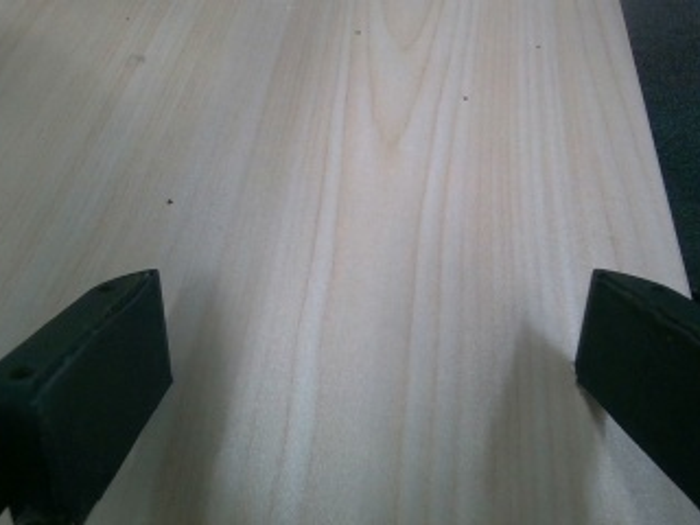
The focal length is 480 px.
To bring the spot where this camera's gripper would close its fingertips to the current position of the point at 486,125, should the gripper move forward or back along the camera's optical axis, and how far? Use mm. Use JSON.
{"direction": "forward", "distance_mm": 21}

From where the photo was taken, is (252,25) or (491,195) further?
(252,25)

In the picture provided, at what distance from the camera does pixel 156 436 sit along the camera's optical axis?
92 mm

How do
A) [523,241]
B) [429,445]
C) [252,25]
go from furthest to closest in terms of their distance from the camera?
[252,25] > [523,241] > [429,445]

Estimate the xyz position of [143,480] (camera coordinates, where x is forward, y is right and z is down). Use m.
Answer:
(0.088, -0.040, 0.042)

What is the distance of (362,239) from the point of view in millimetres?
116

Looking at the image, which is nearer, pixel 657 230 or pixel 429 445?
pixel 429 445

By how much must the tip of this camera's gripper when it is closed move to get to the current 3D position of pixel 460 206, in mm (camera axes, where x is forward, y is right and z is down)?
(8, 24, -22)

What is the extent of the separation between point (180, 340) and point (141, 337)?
0.025m

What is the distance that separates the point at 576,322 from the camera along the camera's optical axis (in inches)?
4.29

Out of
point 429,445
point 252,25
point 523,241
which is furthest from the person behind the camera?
point 252,25

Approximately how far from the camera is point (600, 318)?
0.272ft

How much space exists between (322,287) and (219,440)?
0.039 meters

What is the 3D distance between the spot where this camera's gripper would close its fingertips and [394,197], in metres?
0.026

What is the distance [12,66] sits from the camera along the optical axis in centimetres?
13.8

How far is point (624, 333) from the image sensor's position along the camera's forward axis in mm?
78

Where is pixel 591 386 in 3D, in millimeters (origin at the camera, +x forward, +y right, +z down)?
(97, 48, 25)

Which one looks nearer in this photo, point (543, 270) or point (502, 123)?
point (543, 270)

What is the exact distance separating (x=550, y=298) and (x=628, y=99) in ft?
0.242

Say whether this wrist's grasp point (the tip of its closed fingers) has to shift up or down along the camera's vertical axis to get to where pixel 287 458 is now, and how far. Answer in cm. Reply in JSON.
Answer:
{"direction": "down", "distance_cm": 3.1}

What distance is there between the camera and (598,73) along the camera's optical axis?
147mm

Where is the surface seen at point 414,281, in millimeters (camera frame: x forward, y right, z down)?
(112, 15, 4)

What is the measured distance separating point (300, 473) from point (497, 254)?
2.63 inches

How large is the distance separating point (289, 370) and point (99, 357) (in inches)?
1.67

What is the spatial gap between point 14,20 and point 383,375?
161 millimetres

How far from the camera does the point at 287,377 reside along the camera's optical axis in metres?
0.100

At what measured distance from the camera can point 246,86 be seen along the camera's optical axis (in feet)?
0.453
